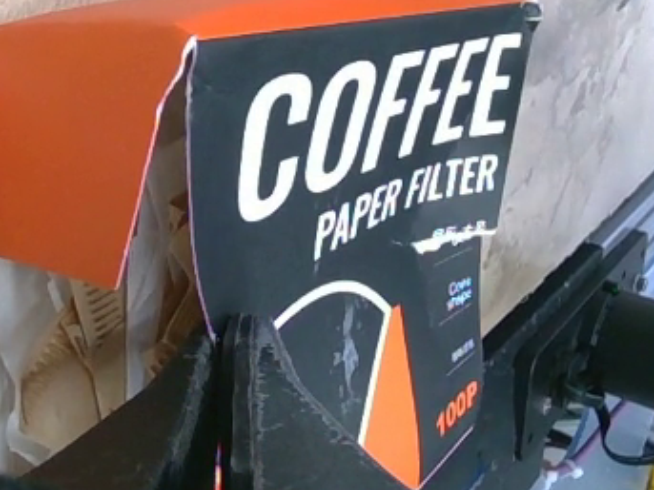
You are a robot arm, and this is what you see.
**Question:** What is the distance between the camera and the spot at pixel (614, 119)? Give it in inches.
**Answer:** Around 19.0 inches.

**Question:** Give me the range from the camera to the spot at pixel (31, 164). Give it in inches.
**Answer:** Close to 4.9 inches.

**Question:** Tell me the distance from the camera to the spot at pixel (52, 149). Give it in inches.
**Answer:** It's about 4.8 inches away.

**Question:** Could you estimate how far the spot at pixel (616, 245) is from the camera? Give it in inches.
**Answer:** Somewhere near 21.4 inches.

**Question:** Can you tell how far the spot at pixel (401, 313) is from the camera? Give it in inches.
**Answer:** I'd estimate 8.0 inches.

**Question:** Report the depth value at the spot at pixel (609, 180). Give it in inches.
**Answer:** About 20.0 inches from the camera.

